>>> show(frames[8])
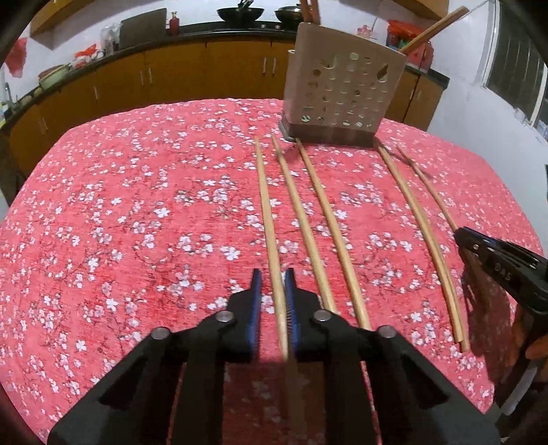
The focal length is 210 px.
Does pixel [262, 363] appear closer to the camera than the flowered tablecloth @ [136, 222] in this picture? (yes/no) Yes
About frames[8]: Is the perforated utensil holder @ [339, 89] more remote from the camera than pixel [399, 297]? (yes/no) Yes
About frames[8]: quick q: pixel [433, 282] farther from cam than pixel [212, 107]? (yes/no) No
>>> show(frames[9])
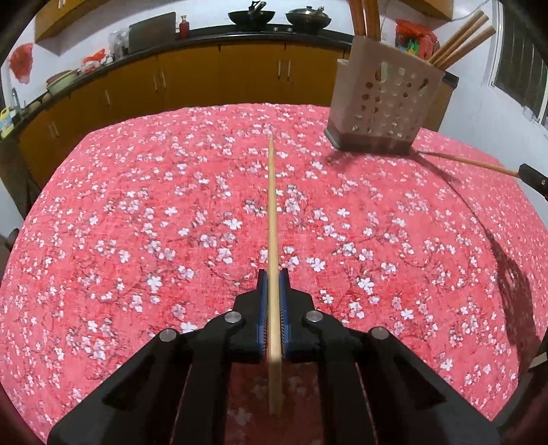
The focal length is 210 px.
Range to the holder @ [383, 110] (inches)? Approximately 7.9 inches.
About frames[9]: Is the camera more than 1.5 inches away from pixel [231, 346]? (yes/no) Yes
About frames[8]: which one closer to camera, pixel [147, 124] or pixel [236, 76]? Pixel [147, 124] is the nearer one.
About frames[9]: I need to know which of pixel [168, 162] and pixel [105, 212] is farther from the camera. Looks like pixel [168, 162].
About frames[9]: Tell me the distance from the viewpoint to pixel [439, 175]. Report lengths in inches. Close to 9.4 inches.
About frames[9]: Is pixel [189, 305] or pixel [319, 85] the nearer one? pixel [189, 305]
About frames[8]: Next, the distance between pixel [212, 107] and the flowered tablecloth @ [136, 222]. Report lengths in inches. Roughly 9.1 inches.
